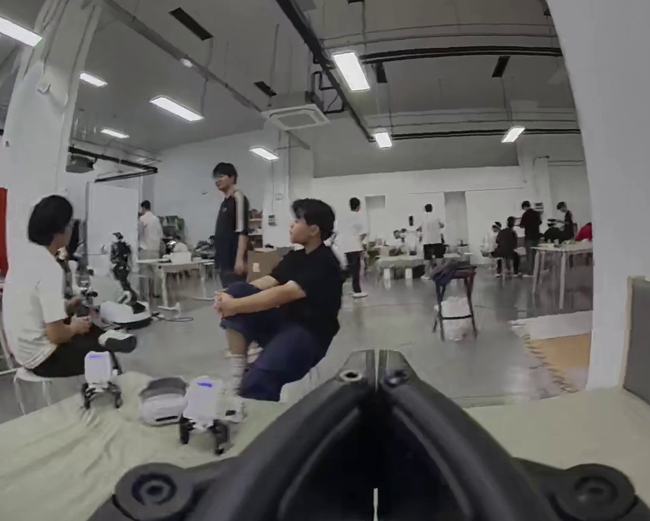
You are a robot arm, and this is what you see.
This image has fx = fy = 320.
In this photo, of the point at <173, 357> and the point at <339, 179>, the one closer to the camera is the point at <173, 357>.
Straight-line distance, the point at <398, 205> to the point at <339, 179>: 1.72 meters.
The 3D distance between the point at <173, 357> and the point at <272, 353> comes to 1.91 meters.
